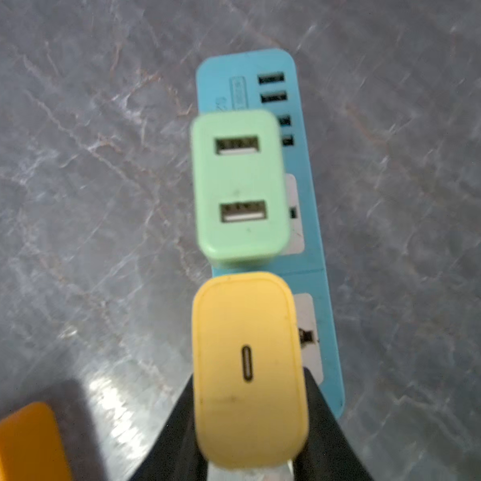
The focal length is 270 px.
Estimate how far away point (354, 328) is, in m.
0.134
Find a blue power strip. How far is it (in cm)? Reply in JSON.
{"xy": [251, 79], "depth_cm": 11.5}
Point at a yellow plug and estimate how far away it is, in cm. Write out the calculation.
Pixel: (267, 408)
Edges: (194, 374), (301, 366)
Size in the image = sqrt((301 - 194)^2 + (374 - 366)^2) = 107 px
Physical size ≈ 2.5 cm
Depth = focal length * physical size / size in the image = 270 * 2.5 / 107 = 6.3 cm
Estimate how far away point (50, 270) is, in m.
0.143
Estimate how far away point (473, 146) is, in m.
0.145
